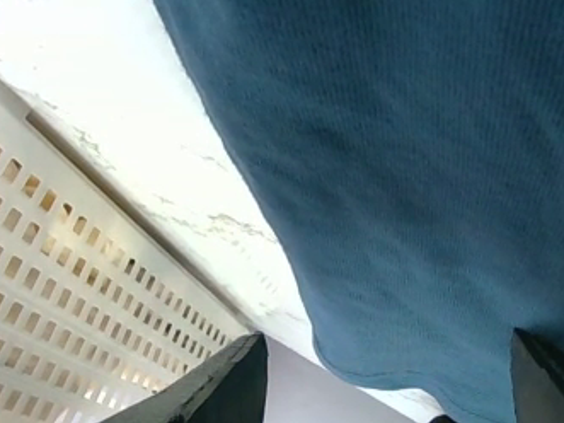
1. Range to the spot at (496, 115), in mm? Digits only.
78
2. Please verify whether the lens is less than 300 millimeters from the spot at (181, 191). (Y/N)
Y
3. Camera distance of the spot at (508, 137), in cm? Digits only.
8.0
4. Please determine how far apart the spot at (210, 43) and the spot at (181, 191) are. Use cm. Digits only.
13.7
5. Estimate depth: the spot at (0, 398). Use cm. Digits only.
25.5
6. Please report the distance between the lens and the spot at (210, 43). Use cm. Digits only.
9.6
